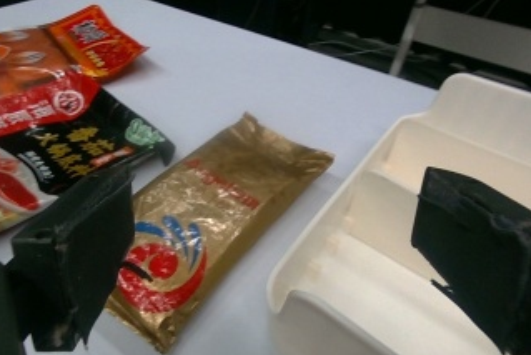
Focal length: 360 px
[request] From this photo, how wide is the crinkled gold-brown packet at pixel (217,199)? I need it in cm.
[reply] Approx. 8.2 cm.
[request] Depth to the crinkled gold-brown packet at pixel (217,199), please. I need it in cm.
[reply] Approx. 24.6 cm.
